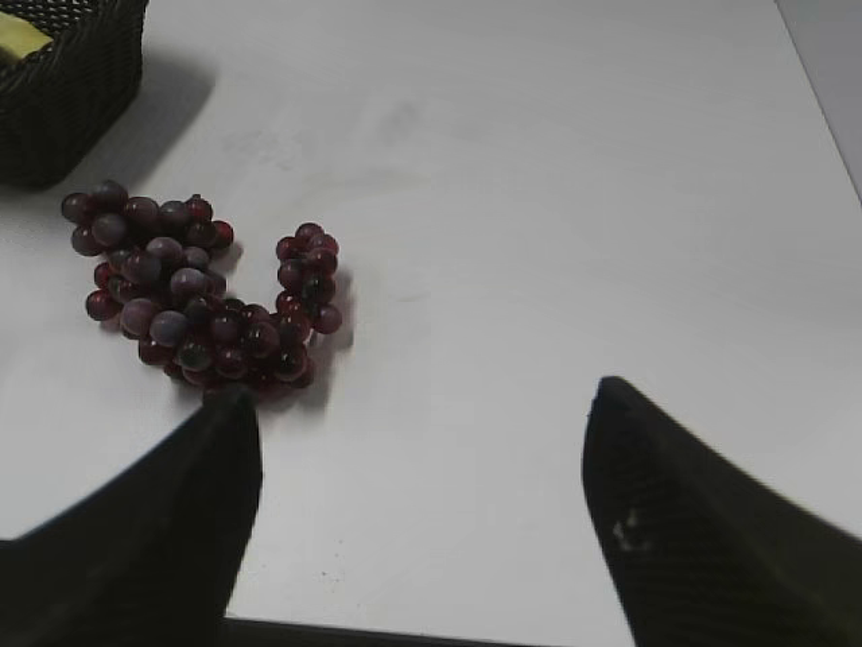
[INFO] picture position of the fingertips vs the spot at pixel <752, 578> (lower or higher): higher
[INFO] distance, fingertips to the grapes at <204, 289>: 25.2 cm
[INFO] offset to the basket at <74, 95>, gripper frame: left by 21.0 cm / up by 1.8 cm / forward by 33.1 cm
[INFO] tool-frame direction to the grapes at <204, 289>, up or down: down
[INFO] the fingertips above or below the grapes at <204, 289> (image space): below
